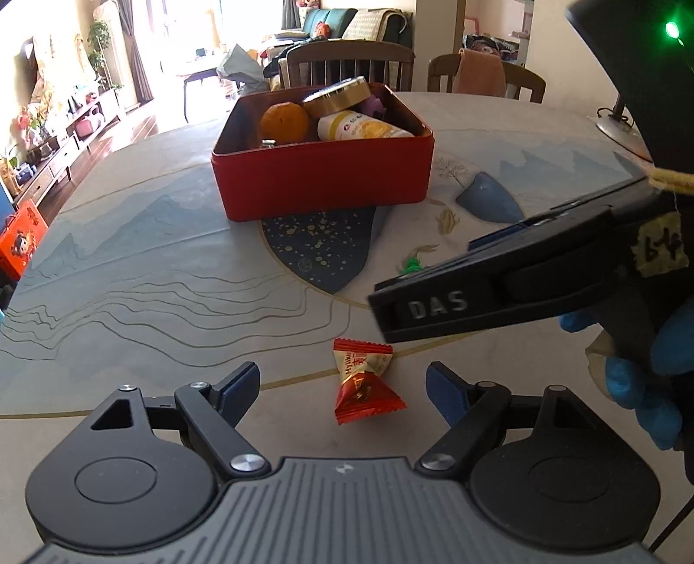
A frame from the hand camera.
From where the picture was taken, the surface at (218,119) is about 43.9 centimeters away.
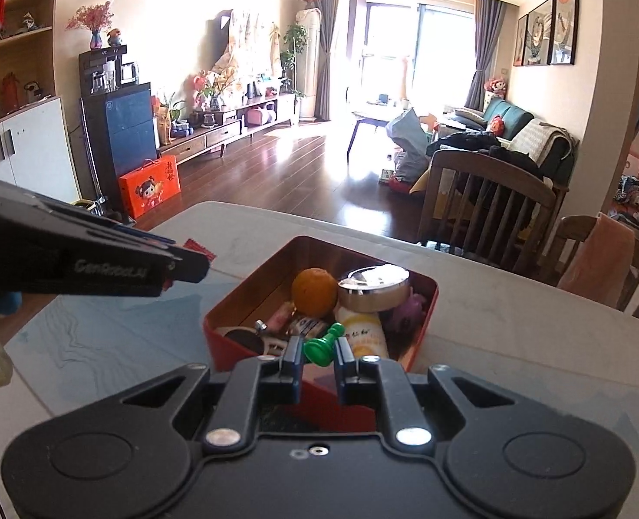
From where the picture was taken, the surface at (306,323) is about 32.6 centimeters away.
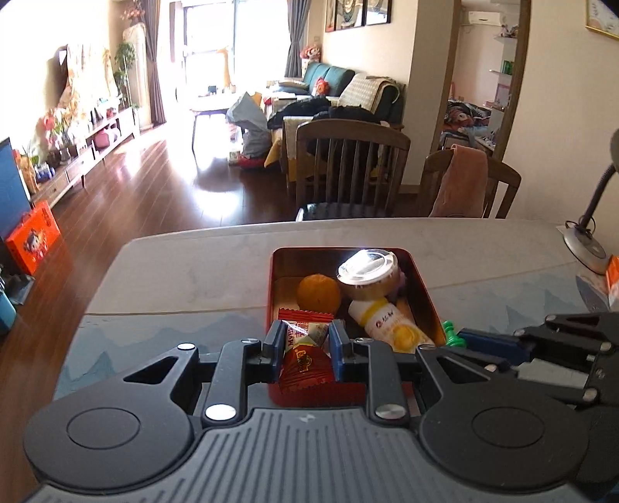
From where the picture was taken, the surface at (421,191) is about 92.0 centimeters away.
